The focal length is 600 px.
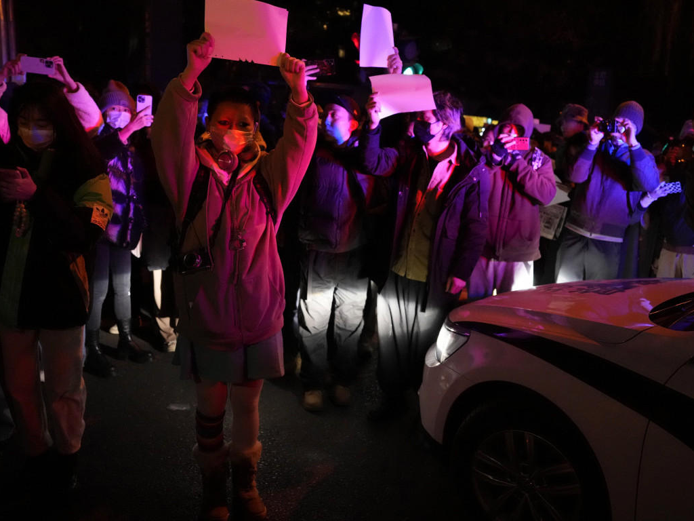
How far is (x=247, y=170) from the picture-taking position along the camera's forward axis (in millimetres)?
2829

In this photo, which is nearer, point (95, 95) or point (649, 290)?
point (649, 290)

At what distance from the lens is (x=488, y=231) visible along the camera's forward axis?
14.9ft

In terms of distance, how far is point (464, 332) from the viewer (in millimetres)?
3251

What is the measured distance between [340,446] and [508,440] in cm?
143

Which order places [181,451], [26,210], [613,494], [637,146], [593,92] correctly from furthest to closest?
1. [593,92]
2. [637,146]
3. [181,451]
4. [26,210]
5. [613,494]

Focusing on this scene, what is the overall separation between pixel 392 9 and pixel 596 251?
12893 millimetres

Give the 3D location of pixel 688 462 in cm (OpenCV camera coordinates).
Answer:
(129, 77, 221)

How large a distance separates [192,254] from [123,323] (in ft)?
10.2

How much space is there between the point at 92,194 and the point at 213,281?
0.81 metres

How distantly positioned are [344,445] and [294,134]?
2.21 meters

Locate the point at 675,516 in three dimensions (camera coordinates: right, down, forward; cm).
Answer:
(126, 99, 225)

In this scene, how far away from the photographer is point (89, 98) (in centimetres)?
471

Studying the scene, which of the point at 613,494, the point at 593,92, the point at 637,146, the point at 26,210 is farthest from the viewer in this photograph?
the point at 593,92

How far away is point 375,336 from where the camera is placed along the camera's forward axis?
625 cm

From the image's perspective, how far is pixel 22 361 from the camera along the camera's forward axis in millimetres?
3172

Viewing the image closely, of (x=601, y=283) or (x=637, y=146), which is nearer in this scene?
(x=601, y=283)

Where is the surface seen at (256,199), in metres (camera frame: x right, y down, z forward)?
(-0.42, -0.29, 2.83)

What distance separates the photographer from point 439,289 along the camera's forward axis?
4.11m

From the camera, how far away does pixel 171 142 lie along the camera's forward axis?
2.65m

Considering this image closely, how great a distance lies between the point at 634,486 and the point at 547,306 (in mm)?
992

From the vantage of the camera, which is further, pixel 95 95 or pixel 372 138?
pixel 95 95

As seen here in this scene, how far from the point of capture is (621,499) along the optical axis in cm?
242
